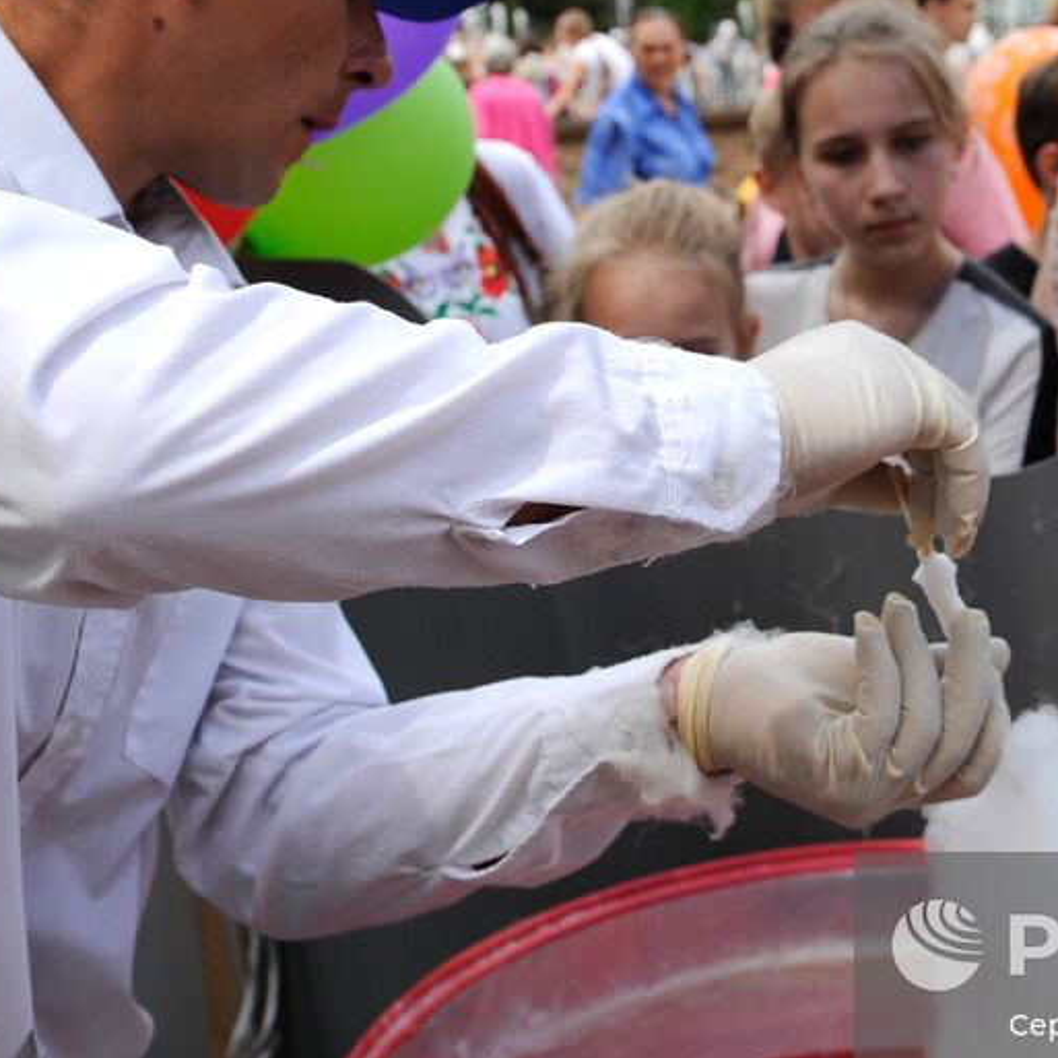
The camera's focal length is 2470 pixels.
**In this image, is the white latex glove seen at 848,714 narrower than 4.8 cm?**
No

